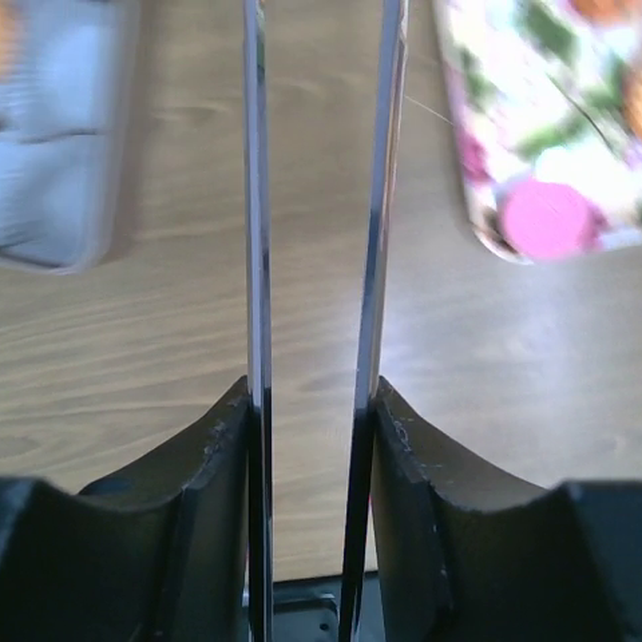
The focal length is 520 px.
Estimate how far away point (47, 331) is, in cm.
31.7
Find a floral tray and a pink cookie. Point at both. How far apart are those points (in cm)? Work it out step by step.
Floral tray: pixel (595, 113), depth: about 26.9 cm
Pink cookie: pixel (547, 224), depth: about 27.3 cm
Difference across the image: about 6.2 cm
Depth difference = 27.3 - 26.9 = 0.4 cm
Straight-line distance = sqrt(difference across the image^2 + depth difference^2) = sqrt(6.2^2 + 0.4^2) = 6.2 cm
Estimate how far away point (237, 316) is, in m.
0.310
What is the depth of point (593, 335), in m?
0.306
